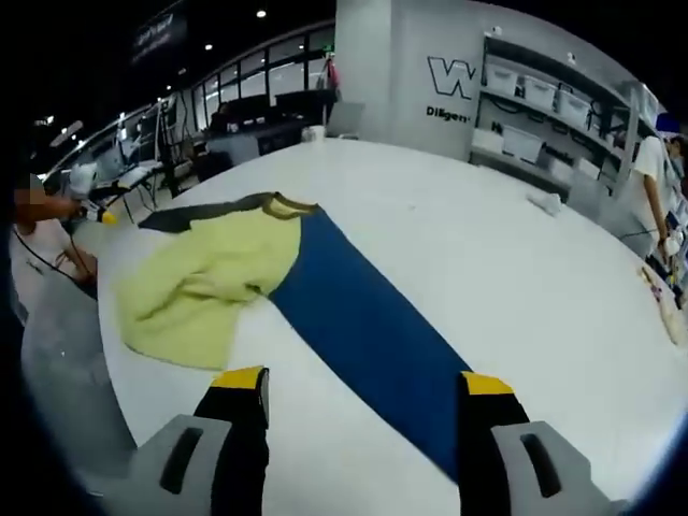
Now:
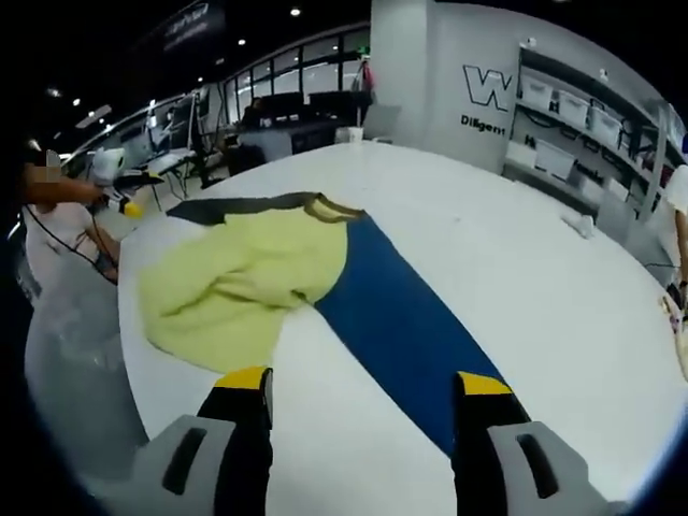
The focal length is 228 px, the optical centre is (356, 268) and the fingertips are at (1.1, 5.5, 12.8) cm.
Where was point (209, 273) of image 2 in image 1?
[176, 276]
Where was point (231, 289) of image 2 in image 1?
[196, 289]
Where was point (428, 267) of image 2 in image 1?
[380, 254]
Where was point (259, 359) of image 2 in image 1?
[220, 352]
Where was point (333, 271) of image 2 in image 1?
[286, 264]
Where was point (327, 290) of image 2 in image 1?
[279, 282]
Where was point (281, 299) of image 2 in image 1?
[237, 293]
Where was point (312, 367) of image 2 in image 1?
[267, 355]
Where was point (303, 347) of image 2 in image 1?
[259, 337]
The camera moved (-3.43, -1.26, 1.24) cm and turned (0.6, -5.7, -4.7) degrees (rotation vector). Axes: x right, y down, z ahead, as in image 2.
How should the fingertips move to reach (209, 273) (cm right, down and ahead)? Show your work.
In image 1: (176, 276)
Lens distortion: too large to triangulate
Depth by eye ≈ 26.7 cm
Right of the camera ≈ -20.2 cm
Down from the camera ≈ 0.6 cm
Offset = (right, down, depth) - fingertips = (-20.2, 0.6, 26.7) - (1.1, 5.5, 12.8) = (-21.3, -4.9, 13.9) cm
Between the fingers? no
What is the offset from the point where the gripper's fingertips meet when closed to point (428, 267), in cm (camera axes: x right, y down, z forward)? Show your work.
In image 1: (380, 254)
Lens distortion: too large to triangulate
Depth by eye ≈ 32.0 cm
Right of the camera ≈ 10.5 cm
Down from the camera ≈ -0.3 cm
Offset = (right, down, depth) - fingertips = (10.5, -0.3, 32.0) - (1.1, 5.5, 12.8) = (9.4, -5.8, 19.2) cm
Between the fingers? no
